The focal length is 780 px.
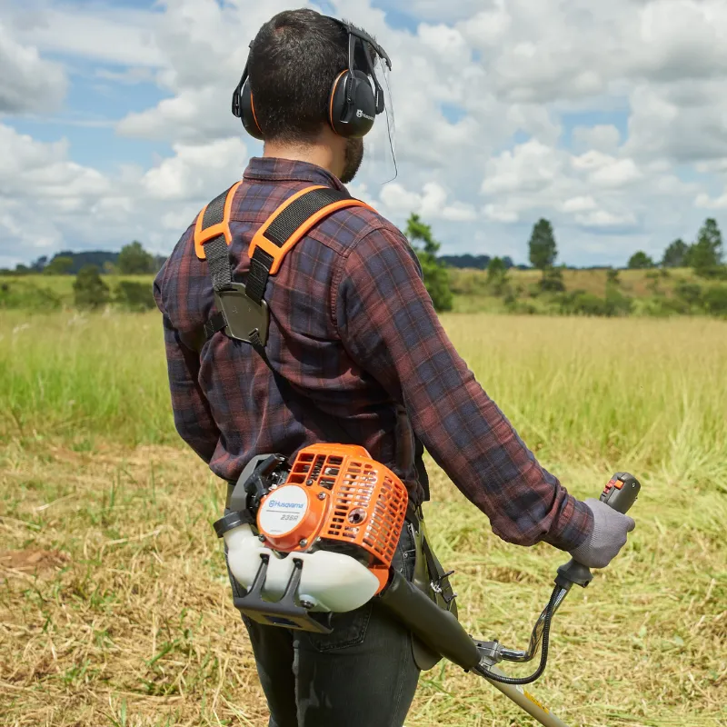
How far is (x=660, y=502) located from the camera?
531cm

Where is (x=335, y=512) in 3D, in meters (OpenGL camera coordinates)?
(-0.05, -0.26, -1.39)

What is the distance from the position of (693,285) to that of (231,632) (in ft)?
169

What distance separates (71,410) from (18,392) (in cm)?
58

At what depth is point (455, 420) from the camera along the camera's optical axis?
1.44m

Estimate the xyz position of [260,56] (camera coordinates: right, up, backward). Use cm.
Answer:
(-20, 61, -155)

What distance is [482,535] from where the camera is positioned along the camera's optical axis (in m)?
4.88

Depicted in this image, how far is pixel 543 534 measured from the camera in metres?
1.52

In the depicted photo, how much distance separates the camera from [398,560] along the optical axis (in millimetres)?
1586

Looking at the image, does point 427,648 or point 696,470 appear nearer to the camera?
point 427,648

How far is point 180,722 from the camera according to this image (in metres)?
2.97

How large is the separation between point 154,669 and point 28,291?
3457cm

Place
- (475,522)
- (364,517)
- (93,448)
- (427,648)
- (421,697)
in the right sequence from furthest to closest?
1. (93,448)
2. (475,522)
3. (421,697)
4. (427,648)
5. (364,517)

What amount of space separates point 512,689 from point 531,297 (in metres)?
55.5

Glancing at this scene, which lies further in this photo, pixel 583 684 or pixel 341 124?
pixel 583 684

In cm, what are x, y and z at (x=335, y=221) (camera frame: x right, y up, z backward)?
(-5, 26, -145)

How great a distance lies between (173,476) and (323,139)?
4643 mm

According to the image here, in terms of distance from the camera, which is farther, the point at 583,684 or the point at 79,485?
the point at 79,485

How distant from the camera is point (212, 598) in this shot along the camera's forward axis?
387cm

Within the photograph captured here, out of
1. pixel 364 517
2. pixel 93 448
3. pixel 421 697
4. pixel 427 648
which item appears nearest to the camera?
pixel 364 517

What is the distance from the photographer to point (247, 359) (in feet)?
5.14

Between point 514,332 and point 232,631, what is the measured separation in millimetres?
7252

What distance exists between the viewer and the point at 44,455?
6199 millimetres
